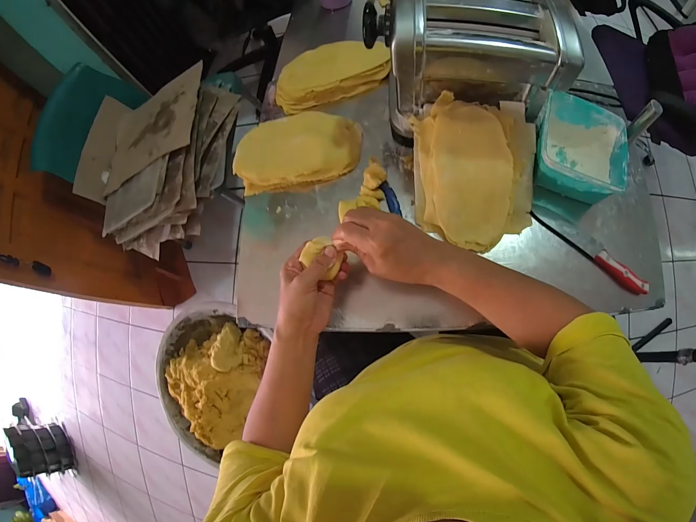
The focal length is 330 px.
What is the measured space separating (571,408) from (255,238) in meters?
0.462

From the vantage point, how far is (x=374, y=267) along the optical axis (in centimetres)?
35.2

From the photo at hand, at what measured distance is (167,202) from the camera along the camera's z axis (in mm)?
647

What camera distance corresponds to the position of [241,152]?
0.479 m

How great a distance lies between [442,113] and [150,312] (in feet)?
4.834

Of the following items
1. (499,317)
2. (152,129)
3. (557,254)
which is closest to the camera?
(499,317)

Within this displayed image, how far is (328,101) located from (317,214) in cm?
20.8

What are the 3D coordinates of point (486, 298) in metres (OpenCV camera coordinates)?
(0.148, 0.042, 0.329)

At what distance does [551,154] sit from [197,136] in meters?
0.763

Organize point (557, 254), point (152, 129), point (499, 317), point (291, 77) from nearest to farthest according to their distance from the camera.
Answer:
point (499, 317)
point (557, 254)
point (291, 77)
point (152, 129)

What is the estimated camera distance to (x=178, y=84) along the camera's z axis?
0.721 metres

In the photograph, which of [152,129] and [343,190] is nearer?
[343,190]

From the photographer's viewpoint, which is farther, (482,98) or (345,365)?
(345,365)

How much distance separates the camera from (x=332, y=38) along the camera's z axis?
0.587 m

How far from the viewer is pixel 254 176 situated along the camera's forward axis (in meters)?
0.481

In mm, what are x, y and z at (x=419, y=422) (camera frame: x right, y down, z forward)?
(51, 125, 225)

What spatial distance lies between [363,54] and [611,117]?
0.414 meters

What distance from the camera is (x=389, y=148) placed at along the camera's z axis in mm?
485

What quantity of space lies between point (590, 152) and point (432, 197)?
11.52 inches

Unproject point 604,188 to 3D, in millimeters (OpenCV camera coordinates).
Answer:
(347, -97, 336)

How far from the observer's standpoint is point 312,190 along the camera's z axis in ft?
1.622

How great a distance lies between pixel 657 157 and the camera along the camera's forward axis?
92.1cm

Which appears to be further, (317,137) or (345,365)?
(345,365)
